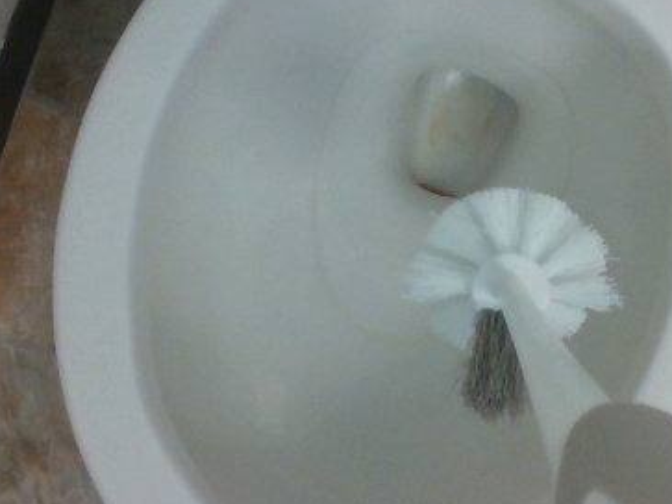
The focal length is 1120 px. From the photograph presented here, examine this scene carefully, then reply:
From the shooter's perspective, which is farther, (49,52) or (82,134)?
(49,52)

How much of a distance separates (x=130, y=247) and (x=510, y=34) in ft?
0.891

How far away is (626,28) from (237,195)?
0.246 metres

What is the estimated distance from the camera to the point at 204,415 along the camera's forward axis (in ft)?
1.977

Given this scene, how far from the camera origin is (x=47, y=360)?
3.071ft

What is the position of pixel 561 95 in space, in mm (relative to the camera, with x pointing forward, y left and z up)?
(702, -143, 99)

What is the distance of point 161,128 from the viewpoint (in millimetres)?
566

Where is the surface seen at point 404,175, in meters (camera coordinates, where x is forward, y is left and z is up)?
(0.811, -0.050, 0.056)

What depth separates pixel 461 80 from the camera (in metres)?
0.813

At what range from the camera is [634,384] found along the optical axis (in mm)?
562

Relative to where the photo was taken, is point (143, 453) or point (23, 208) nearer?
point (143, 453)

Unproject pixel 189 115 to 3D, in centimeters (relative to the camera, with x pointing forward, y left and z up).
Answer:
(59.7, 7.8, 7.3)

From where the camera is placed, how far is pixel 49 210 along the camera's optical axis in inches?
37.29

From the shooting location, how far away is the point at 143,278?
1.878ft

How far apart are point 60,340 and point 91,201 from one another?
0.224 feet

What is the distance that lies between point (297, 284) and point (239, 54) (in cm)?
16.6

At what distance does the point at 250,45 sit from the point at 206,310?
5.94 inches

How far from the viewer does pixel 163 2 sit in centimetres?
55.4

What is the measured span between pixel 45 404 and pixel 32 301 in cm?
8.5

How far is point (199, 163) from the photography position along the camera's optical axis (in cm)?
62.4
